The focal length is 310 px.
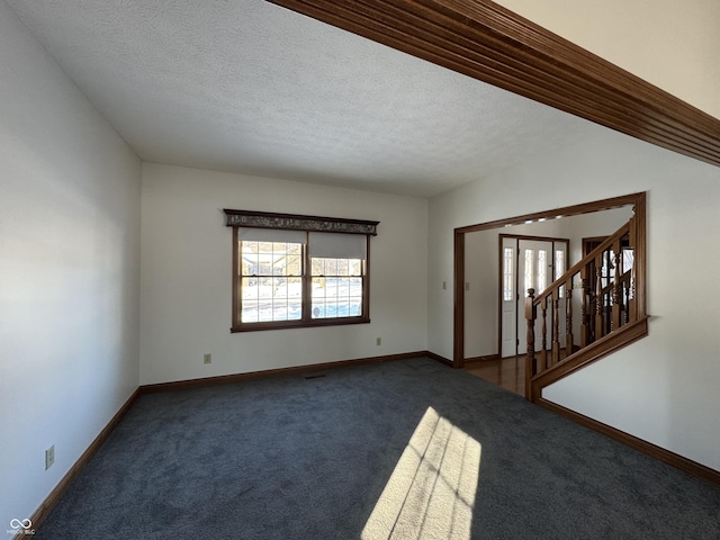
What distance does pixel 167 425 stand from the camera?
9.39ft

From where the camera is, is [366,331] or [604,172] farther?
[366,331]

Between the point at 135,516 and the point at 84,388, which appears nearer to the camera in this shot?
the point at 135,516

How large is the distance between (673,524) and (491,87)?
284cm

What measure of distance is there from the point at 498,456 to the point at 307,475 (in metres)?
1.46

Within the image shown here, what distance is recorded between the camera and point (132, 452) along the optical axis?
2445 mm

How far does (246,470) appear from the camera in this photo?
224 centimetres

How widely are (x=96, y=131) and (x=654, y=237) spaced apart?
4.47 m

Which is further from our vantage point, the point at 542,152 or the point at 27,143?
the point at 542,152

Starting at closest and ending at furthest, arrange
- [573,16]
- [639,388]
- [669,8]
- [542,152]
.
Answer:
[573,16]
[669,8]
[639,388]
[542,152]

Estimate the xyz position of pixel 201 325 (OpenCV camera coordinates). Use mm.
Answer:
(-1956, 689, 3822)

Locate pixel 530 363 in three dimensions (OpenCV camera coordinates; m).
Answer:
(1.89, 1.04, 3.42)

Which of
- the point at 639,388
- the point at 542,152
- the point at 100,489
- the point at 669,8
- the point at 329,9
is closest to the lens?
the point at 329,9

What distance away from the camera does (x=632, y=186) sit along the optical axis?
2.58m

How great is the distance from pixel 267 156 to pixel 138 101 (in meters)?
1.25

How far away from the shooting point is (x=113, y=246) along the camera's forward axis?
2.82 metres

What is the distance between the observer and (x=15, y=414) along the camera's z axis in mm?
1566

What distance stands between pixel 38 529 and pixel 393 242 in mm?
4393

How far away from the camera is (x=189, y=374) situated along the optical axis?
3777 mm

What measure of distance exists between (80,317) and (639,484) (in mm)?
4067

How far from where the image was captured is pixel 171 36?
1683mm

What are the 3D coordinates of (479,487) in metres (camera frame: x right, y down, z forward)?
(0.80, 1.45, 2.05)

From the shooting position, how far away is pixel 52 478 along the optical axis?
6.19 ft
